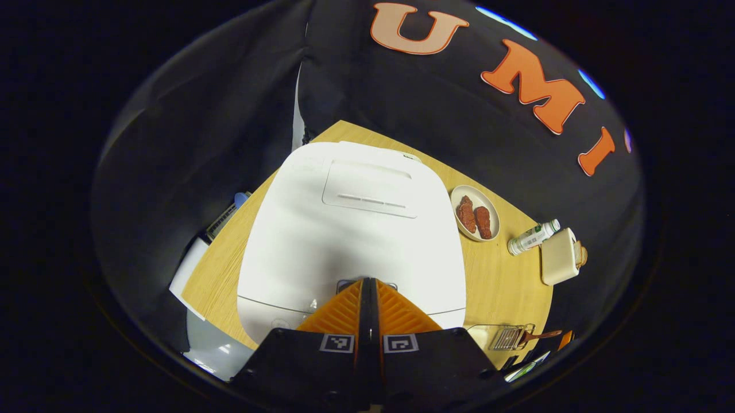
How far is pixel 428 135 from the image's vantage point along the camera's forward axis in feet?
2.060

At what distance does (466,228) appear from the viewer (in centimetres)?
46.0

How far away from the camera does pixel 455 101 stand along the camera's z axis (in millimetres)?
464

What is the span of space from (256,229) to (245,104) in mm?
695

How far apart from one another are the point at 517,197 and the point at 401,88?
26.89 inches

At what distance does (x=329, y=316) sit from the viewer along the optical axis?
9.0 centimetres

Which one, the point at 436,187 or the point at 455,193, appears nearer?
the point at 436,187

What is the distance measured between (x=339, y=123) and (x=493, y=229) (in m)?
0.715

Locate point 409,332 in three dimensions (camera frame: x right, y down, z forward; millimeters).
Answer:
(22, 76, 76)

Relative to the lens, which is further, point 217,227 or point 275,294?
point 217,227

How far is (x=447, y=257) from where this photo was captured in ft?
0.631

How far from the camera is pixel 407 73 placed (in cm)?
46.1

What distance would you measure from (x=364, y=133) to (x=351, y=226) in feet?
1.884

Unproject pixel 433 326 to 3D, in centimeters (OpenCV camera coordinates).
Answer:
(3.7, 7.5, 7.9)

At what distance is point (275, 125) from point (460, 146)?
0.872 metres

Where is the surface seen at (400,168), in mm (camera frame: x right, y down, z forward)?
(48, -66, 258)

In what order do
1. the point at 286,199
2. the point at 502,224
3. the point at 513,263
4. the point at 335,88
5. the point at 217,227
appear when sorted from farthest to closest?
the point at 217,227
the point at 335,88
the point at 502,224
the point at 513,263
the point at 286,199

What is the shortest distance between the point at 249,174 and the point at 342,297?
3.385 ft

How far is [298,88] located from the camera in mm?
677

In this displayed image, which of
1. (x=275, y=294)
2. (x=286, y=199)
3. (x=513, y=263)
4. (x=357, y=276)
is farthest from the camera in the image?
(x=513, y=263)

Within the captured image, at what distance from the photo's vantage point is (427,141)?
0.652m

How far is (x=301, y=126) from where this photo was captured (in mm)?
930

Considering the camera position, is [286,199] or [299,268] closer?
[299,268]
